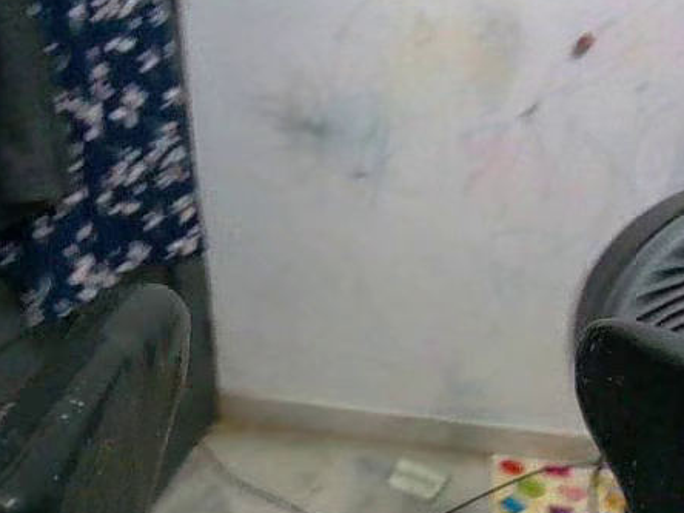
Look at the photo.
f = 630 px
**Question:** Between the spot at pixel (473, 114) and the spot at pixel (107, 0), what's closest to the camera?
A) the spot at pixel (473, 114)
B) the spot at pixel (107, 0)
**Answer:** B

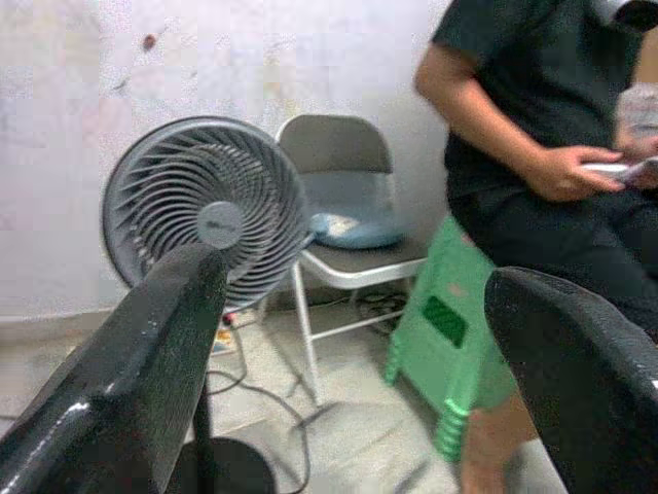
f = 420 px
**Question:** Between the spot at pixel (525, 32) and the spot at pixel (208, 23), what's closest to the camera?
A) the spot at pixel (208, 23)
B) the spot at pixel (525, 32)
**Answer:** B

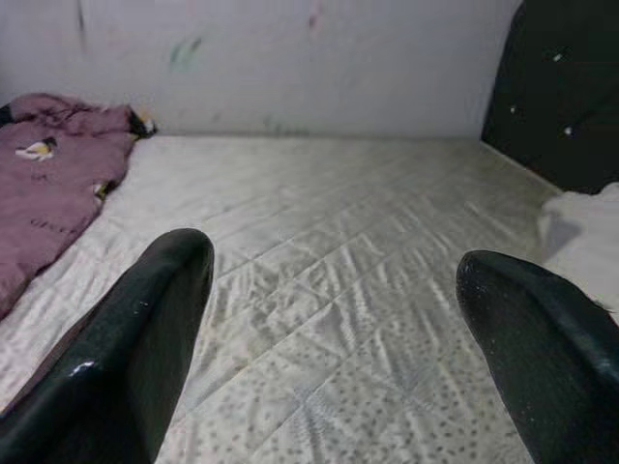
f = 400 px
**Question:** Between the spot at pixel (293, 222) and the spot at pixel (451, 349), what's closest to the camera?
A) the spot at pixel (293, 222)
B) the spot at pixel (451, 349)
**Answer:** B

